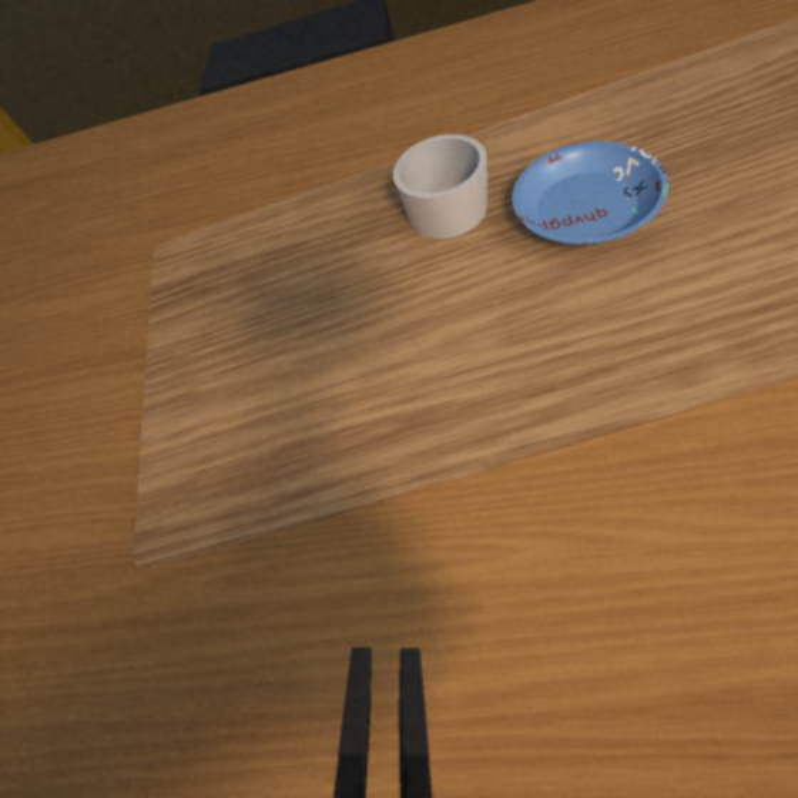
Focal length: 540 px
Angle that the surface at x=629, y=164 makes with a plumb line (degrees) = 47
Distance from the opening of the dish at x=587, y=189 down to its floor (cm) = 1.0
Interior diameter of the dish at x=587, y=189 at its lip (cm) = 7.3
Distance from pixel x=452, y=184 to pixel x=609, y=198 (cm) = 9.3
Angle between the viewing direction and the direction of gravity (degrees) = 33
